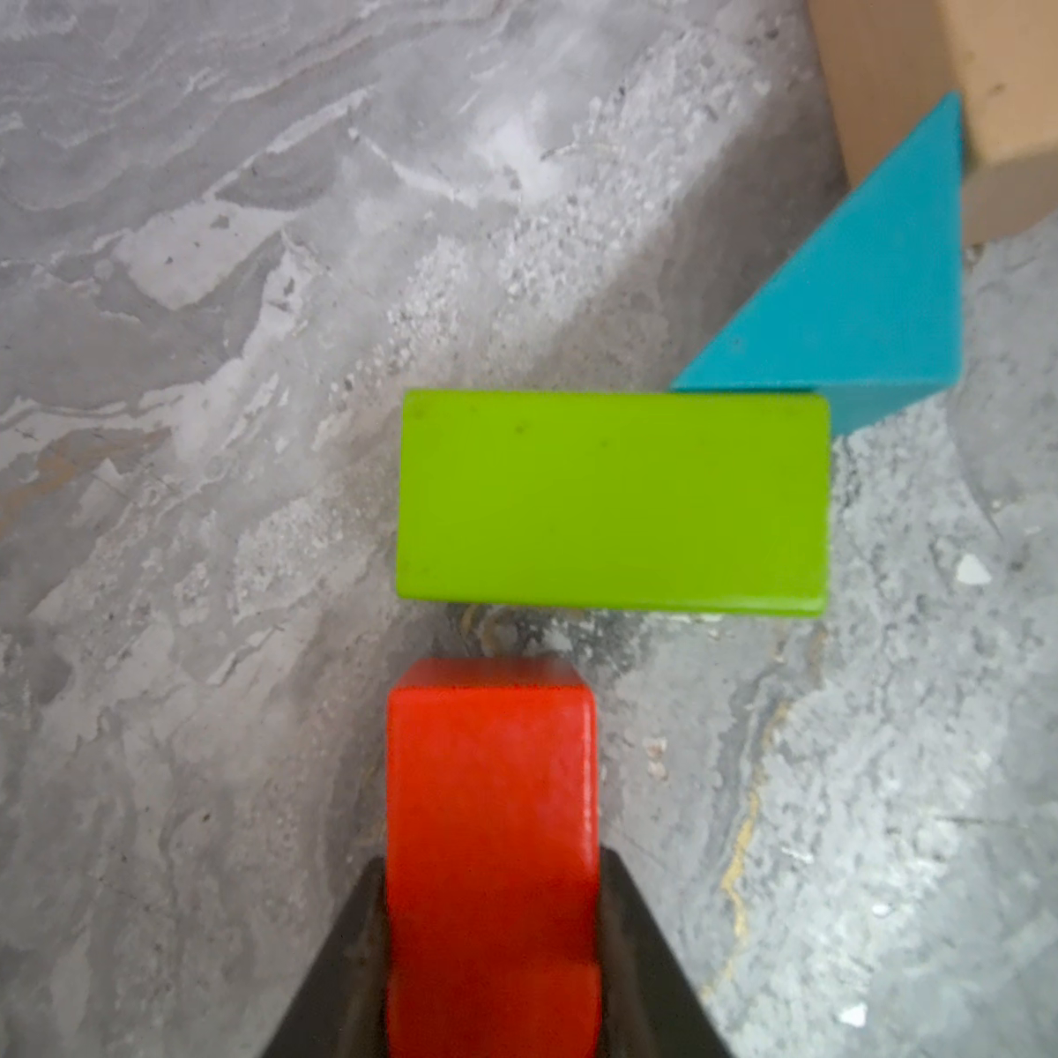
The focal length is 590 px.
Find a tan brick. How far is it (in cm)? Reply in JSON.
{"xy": [1033, 81], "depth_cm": 7.9}
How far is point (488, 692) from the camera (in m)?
0.080
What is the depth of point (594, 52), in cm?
11.3
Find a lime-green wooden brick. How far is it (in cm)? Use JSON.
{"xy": [614, 500], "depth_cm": 8.2}
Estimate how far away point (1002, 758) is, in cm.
10.1
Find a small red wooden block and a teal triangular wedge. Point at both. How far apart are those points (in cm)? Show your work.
Small red wooden block: at (491, 826), depth ≈ 7.9 cm
Teal triangular wedge: at (853, 301), depth ≈ 8.2 cm
Offset in the image plane ≈ 8.3 cm
Depth offset = 8.2 − 7.9 = 0.3 cm
Distance = √(offset in the image plane² + depth offset²) = √(8.3² + 0.3²) = 8.3 cm
